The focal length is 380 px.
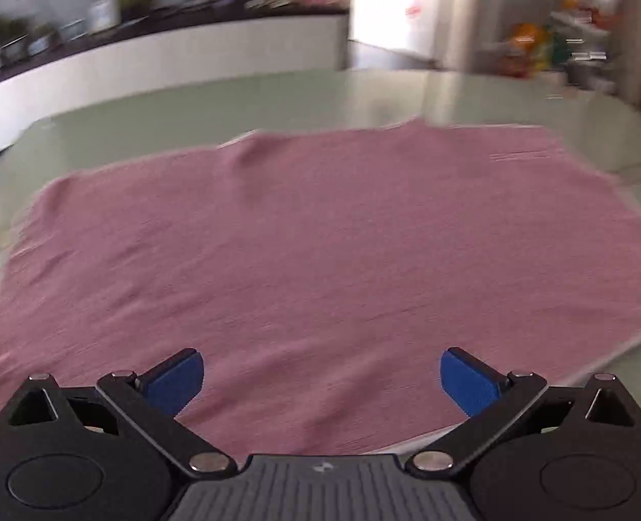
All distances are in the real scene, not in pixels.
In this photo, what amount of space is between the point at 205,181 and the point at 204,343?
0.177 meters

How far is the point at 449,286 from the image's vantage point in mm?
262

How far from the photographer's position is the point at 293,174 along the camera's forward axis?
350mm

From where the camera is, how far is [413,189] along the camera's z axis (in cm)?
34.0

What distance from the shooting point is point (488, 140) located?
0.414 meters

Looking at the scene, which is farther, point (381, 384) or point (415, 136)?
point (415, 136)

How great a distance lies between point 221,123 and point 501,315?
35.9cm

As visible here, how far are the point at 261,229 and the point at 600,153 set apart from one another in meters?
0.490

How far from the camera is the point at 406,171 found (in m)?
0.358

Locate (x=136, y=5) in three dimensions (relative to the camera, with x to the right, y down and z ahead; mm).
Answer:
(-842, -1155, 1301)

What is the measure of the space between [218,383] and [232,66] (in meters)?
1.545

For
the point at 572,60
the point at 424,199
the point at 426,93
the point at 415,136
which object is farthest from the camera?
the point at 572,60

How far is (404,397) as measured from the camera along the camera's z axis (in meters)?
0.205

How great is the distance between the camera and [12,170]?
370mm

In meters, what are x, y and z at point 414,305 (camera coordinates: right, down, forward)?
(0.063, 0.030, 0.250)

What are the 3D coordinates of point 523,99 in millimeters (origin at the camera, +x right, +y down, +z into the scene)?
(339, -267, 533)

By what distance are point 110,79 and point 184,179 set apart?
1421mm

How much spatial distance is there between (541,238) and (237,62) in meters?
1.488

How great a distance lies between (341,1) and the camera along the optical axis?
1.352 m

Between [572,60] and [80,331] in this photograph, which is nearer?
[80,331]

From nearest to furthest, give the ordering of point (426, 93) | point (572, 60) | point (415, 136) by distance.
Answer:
point (415, 136)
point (426, 93)
point (572, 60)

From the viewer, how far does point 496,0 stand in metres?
1.658

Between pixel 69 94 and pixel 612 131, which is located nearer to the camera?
pixel 612 131
